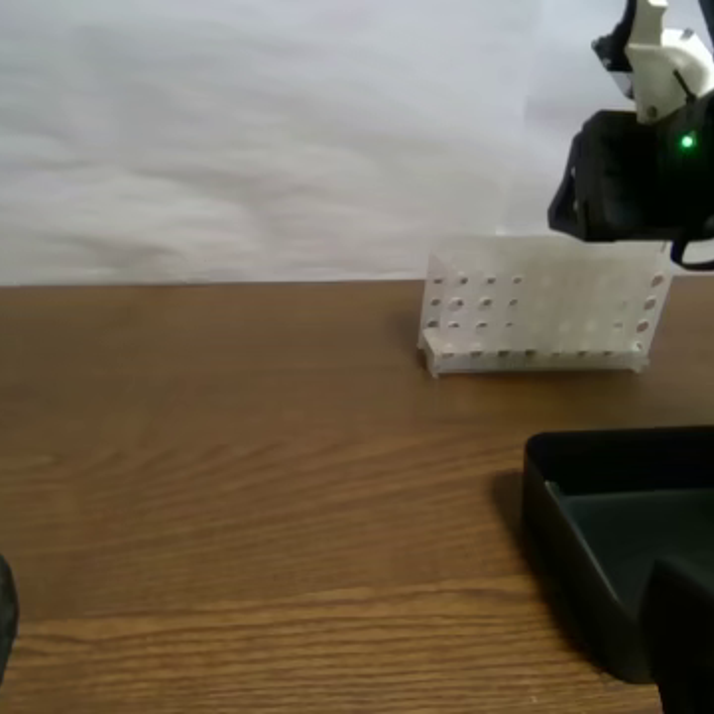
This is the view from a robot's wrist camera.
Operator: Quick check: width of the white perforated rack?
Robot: 0.104 metres
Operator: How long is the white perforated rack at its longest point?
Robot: 0.188 metres
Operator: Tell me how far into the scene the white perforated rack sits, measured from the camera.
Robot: 0.485 metres
